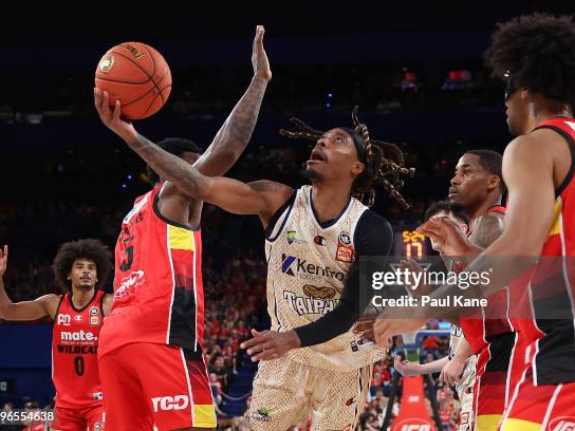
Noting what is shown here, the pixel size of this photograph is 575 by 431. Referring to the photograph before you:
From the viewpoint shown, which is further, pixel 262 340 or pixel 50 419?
pixel 50 419

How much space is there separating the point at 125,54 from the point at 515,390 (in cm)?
293

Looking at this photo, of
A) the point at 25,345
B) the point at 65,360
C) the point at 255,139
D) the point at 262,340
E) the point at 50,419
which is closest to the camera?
the point at 262,340

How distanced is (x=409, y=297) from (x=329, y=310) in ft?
2.69

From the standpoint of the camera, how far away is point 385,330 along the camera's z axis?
307 centimetres

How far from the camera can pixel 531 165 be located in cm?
284

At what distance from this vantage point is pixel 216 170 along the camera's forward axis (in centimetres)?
463

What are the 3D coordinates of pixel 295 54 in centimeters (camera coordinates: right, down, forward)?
(19, -383, 2137)

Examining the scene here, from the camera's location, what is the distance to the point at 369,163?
5.22 meters

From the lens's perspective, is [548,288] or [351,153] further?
[351,153]

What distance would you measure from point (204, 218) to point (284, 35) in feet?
17.6

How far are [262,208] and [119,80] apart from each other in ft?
3.25

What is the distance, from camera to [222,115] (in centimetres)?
2181

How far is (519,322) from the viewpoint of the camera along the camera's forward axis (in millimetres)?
3035

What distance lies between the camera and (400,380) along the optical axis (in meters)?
12.6

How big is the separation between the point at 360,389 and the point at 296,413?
0.42m

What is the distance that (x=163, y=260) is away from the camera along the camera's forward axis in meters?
4.74

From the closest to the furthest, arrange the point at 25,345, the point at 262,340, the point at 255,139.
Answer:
the point at 262,340, the point at 25,345, the point at 255,139

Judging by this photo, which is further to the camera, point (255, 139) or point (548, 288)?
point (255, 139)

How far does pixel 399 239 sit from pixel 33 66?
10.8 metres

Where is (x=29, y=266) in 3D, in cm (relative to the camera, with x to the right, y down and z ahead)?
(-612, 121, 2139)

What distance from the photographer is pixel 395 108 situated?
22056 millimetres

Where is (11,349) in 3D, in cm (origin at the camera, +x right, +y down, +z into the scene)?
(-545, 264, 1780)
